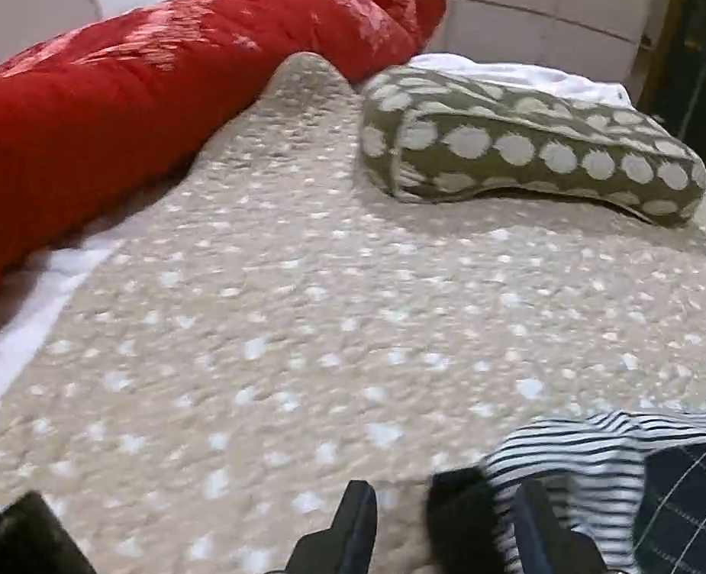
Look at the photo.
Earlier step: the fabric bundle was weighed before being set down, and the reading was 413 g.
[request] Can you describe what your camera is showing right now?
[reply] I see a bed-like surface with a beige, white-flecked cover, a green pillow with pale dots, a shiny red padded cloth along the left, and some striped fabric near my gripper.
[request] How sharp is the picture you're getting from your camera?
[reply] The picture is somewhat soft and blurry, with little fine detail.
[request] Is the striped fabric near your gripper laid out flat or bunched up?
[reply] Bunched up and wrinkled
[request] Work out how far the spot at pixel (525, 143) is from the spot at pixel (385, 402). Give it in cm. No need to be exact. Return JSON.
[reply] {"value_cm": 31}
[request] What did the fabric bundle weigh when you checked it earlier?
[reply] The fabric bundle weighed 413 g.
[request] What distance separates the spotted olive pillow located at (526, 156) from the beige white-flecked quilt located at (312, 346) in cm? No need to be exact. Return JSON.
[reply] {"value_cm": 30}
